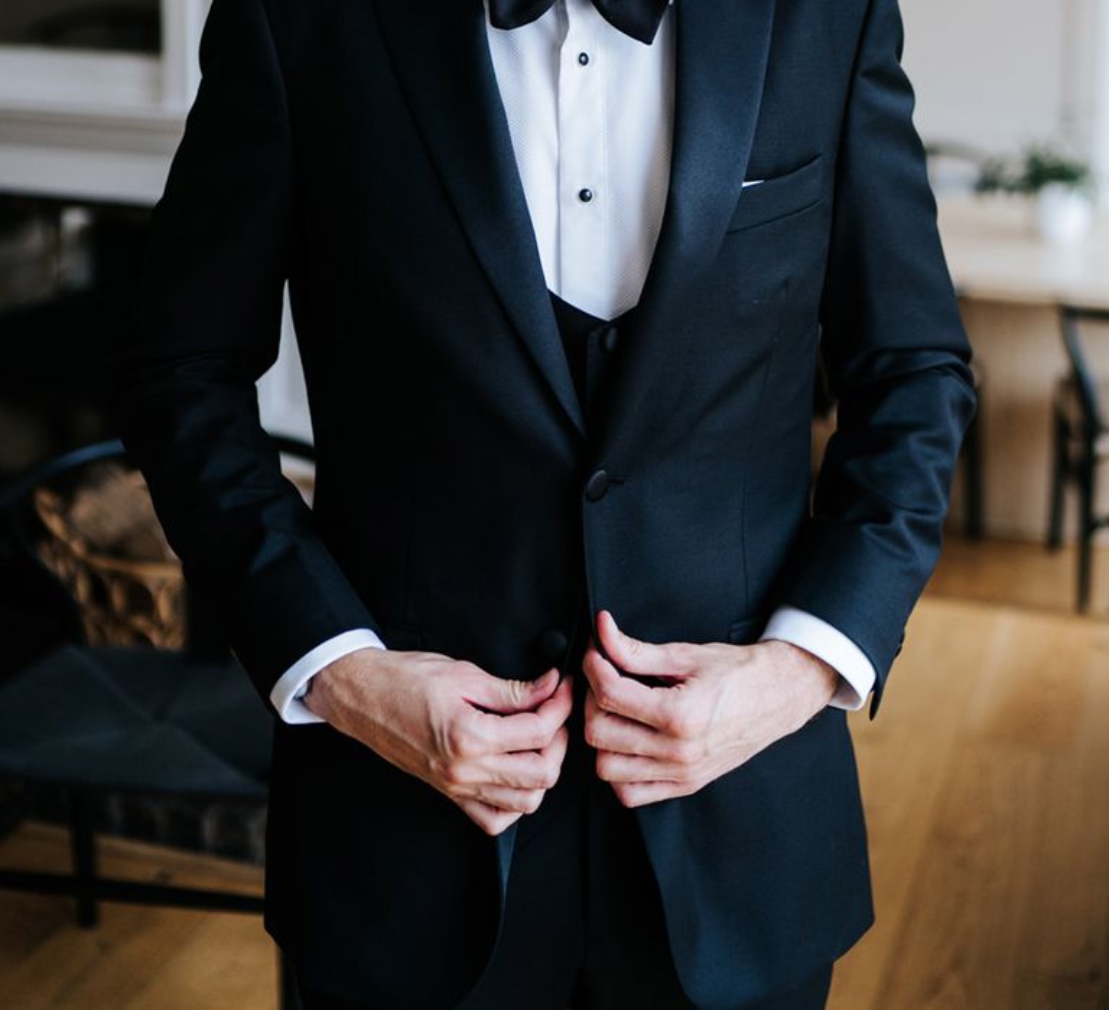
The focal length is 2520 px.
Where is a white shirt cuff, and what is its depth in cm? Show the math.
Position in the image: (828, 652)
Edges: (777, 609), (870, 691)
Apparent size = √((870 - 777)² + (691 - 609)²) = 124 px
Physical size ≈ 8.6 cm
Depth = focal length · physical size / apparent size = 2520 · 8.6 / 124 = 174.8 cm
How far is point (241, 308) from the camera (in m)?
1.796
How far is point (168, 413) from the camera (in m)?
1.798
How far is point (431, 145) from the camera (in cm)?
171.5
